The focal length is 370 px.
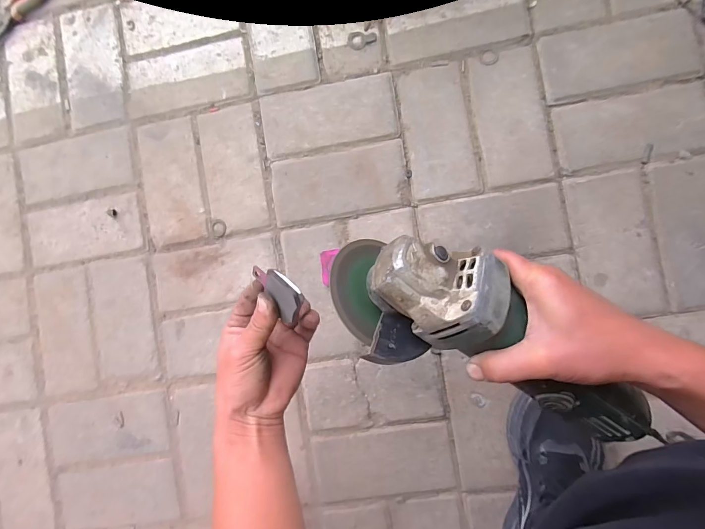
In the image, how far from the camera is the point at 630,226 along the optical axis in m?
0.478

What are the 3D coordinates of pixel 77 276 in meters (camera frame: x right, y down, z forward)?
(-0.416, 0.019, 0.554)

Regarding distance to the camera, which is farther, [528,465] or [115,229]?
[115,229]

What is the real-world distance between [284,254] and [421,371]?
253mm

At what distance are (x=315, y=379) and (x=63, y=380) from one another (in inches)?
15.31

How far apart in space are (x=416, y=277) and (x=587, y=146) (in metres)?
0.394

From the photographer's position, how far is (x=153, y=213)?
1.810 ft

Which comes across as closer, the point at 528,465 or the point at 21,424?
the point at 528,465

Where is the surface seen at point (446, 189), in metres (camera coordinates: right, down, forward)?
(0.130, -0.104, 0.510)

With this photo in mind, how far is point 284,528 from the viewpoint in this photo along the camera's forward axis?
27.8 centimetres

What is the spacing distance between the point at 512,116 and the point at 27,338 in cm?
78.7

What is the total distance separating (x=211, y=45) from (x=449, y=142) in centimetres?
38.2

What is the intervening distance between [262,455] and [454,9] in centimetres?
59.5

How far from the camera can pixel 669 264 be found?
1.553 ft

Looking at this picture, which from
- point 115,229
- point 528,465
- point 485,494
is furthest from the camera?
point 115,229

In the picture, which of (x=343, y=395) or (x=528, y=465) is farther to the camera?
(x=343, y=395)

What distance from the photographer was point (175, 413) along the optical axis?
0.538 meters

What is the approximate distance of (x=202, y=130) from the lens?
54.9 centimetres

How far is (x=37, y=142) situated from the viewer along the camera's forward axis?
57.0 cm

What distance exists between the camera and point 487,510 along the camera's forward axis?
19.43 inches

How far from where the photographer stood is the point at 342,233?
0.526 metres

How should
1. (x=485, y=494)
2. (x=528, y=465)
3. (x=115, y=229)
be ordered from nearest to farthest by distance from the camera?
(x=528, y=465) → (x=485, y=494) → (x=115, y=229)

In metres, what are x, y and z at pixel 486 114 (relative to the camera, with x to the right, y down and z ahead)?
(0.185, -0.207, 0.507)
